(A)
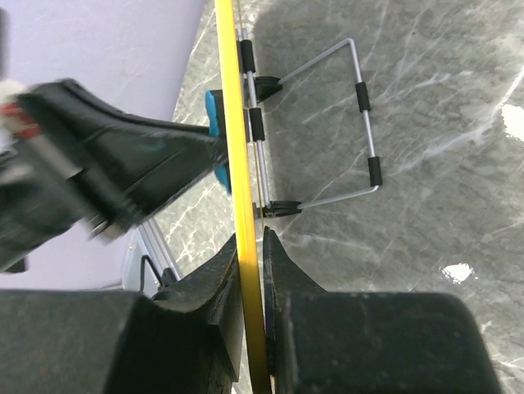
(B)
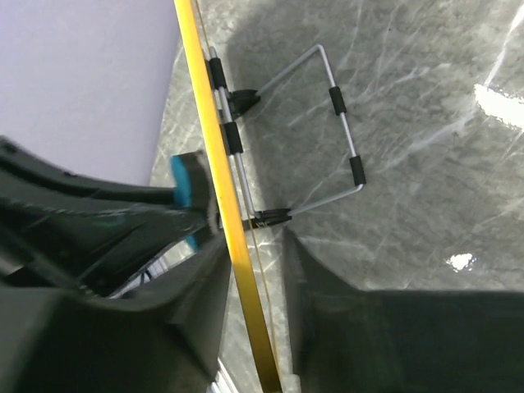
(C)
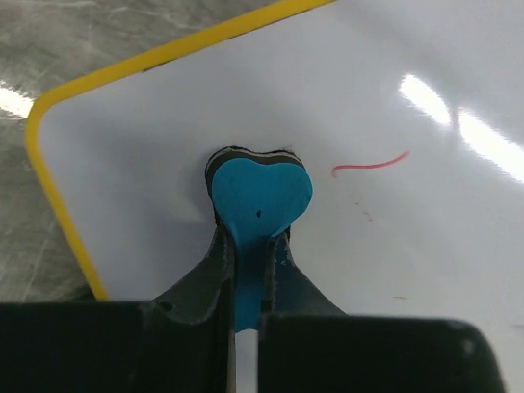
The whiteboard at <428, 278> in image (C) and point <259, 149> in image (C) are 8.5 cm apart.
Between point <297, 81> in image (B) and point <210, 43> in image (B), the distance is 19.4 cm.
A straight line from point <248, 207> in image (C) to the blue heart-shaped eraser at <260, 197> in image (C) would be 0.5 cm long.
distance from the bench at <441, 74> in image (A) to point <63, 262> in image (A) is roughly 81.5 cm
